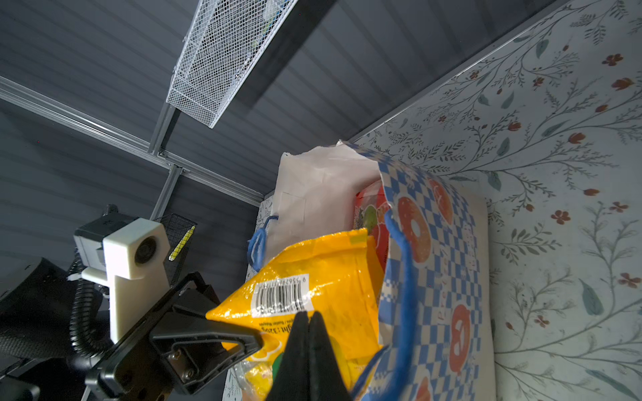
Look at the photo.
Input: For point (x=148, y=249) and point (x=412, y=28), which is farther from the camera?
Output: point (x=412, y=28)
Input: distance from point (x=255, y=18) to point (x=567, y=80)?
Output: 19.8 inches
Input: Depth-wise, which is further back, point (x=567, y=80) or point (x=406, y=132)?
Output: point (x=406, y=132)
